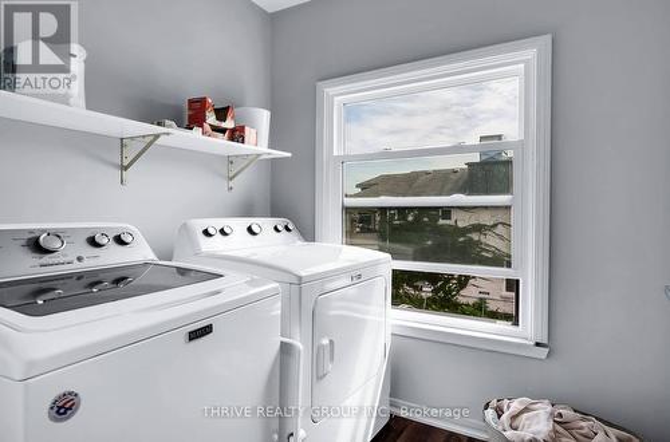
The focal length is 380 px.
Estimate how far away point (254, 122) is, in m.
2.15
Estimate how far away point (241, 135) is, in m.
2.01
